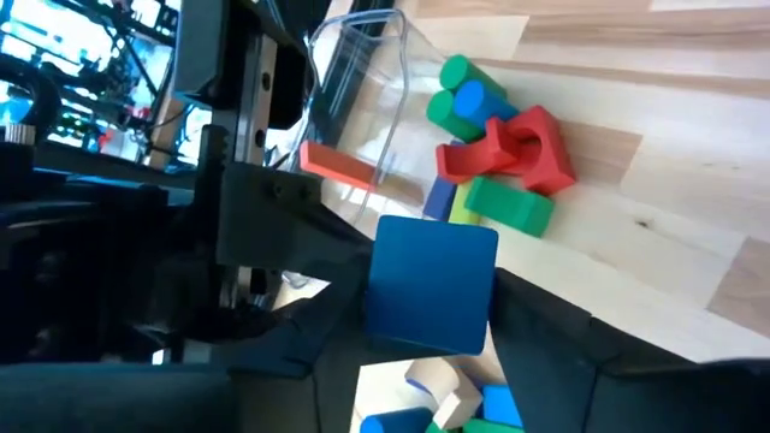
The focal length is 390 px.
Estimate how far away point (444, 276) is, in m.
0.10
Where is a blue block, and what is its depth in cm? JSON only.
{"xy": [431, 274], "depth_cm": 9.6}
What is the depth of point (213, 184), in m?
0.12
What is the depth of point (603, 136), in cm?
28.3
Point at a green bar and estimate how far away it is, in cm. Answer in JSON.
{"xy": [442, 116], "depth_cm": 32.5}
